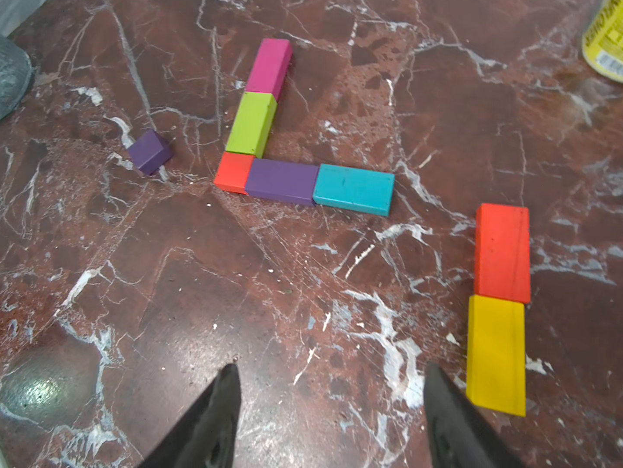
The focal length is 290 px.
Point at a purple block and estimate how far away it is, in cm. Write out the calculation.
Location: (279, 180)
Edge pixels: (248, 176), (314, 185)
Apparent span = √((314 - 248)² + (185 - 176)²) = 67 px
True span ≈ 5.8 cm
Distance from the camera = focal length · true span / apparent span = 290 · 5.8 / 67 = 25.1 cm
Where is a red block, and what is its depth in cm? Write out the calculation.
Location: (502, 222)
Edge pixels: (501, 298), (505, 205)
Apparent span = √((505 - 501)² + (298 - 205)²) = 93 px
True span ≈ 5.9 cm
Distance from the camera = focal length · true span / apparent span = 290 · 5.9 / 93 = 18.4 cm
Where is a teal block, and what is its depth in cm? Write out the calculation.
Location: (354, 189)
Edge pixels: (316, 183), (392, 195)
Apparent span = √((392 - 316)² + (195 - 183)²) = 77 px
True span ≈ 6.0 cm
Distance from the camera = focal length · true span / apparent span = 290 · 6.0 / 77 = 22.6 cm
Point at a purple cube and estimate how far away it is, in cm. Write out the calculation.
Location: (149, 151)
Edge pixels: (135, 165), (164, 139)
Apparent span = √((164 - 135)² + (165 - 139)²) = 39 px
True span ≈ 3.5 cm
Distance from the camera = focal length · true span / apparent span = 290 · 3.5 / 39 = 26.0 cm
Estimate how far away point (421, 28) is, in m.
0.283
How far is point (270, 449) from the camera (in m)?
0.198
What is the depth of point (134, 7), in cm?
37.9
